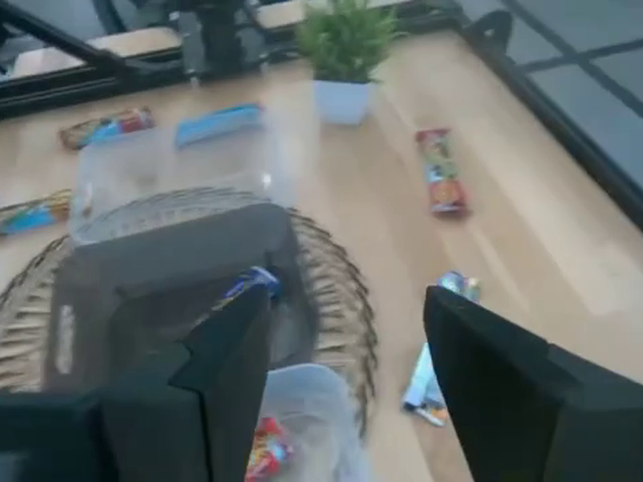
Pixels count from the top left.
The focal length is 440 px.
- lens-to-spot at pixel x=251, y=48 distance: 25.4 inches
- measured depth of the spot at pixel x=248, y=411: 3.5 inches
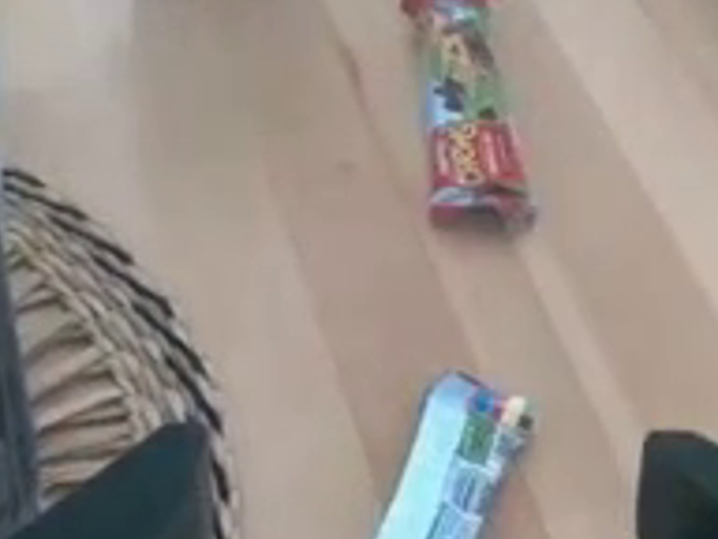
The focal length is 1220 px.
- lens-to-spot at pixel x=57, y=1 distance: 20.9 inches
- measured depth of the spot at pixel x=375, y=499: 15.2 inches
